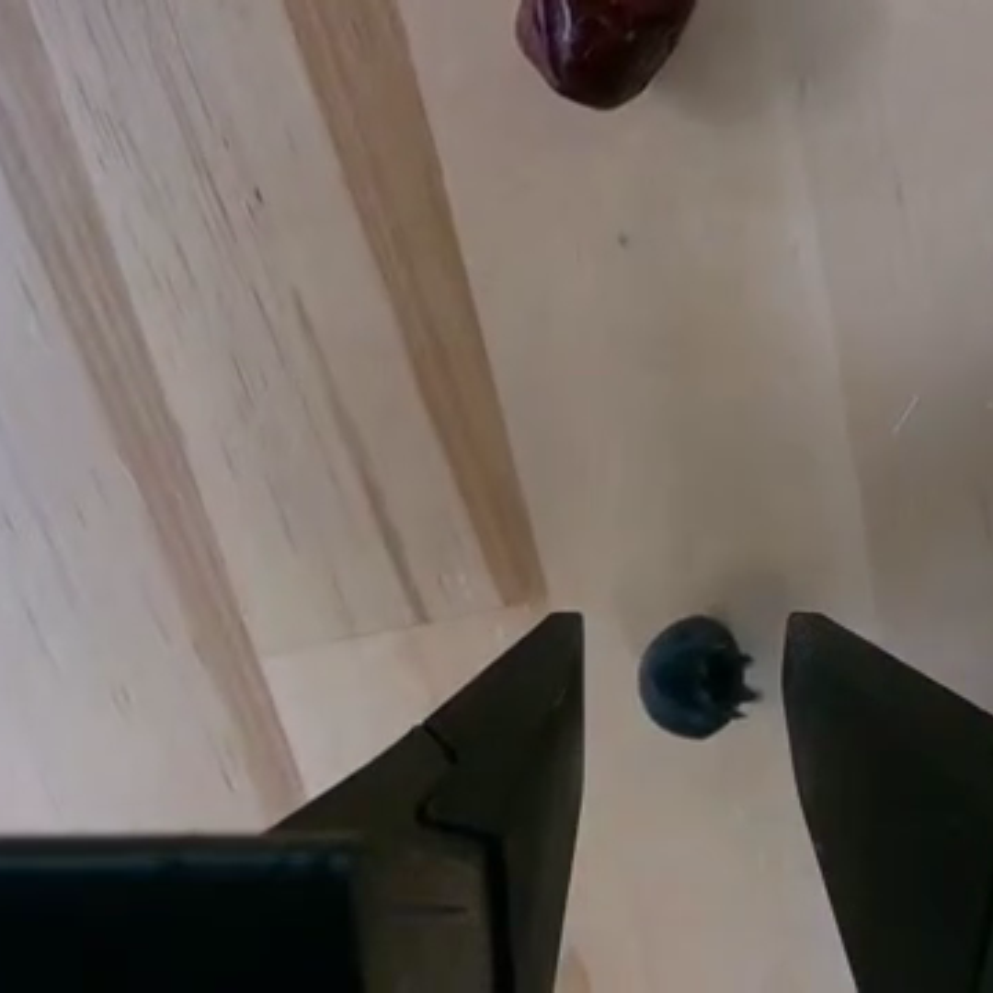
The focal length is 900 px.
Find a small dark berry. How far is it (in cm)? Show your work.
Location: (693, 677)
Edge pixels: (662, 632), (724, 724)
Apparent size = √((724 − 662)² + (724 − 632)²) = 111 px
True size ≈ 1.5 cm
Depth = focal length × true size / apparent size = 900 × 1.5 / 111 = 12.2 cm
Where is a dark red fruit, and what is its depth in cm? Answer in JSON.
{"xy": [605, 42], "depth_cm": 9.2}
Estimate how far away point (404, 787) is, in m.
0.063
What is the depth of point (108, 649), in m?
0.129
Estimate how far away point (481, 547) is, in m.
0.123
